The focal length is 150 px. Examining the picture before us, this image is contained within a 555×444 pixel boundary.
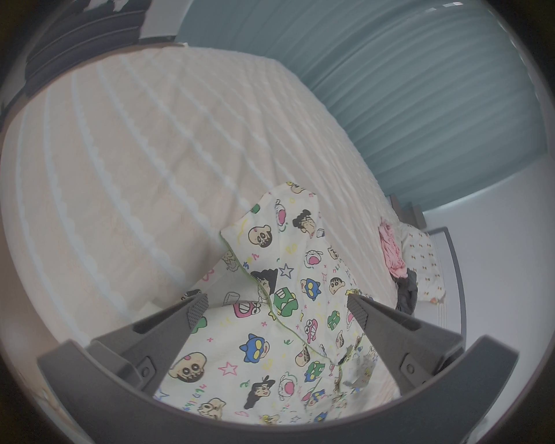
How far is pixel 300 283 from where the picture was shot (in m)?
0.269

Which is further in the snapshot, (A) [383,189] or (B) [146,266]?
(A) [383,189]

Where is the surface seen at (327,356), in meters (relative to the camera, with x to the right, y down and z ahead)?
(0.111, 0.295, 0.249)

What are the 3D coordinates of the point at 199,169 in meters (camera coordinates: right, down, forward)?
(-0.127, -0.087, 0.223)

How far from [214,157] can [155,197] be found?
12.4cm

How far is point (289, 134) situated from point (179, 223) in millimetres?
405

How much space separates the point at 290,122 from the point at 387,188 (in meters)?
1.486

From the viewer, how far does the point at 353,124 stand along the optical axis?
3.454 feet

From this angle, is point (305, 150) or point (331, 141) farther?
point (331, 141)

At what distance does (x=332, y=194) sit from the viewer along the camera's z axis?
46.5 cm

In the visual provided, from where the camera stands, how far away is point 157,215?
6.57 inches

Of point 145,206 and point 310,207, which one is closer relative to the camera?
point 145,206

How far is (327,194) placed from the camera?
447mm

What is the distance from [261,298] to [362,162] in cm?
111.8

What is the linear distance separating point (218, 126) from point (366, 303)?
0.362 metres

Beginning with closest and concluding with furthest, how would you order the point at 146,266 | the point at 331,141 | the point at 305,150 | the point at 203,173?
the point at 146,266 → the point at 203,173 → the point at 305,150 → the point at 331,141

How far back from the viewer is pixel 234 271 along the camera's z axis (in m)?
0.205

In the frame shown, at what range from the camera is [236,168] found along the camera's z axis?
26.8 cm

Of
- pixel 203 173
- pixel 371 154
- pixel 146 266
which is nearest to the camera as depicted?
pixel 146 266

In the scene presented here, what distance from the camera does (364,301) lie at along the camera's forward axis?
0.241 feet

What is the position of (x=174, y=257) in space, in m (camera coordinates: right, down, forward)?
(-0.130, 0.046, 0.167)

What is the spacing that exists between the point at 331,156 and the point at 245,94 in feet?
1.335

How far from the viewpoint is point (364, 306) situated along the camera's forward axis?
0.236 ft
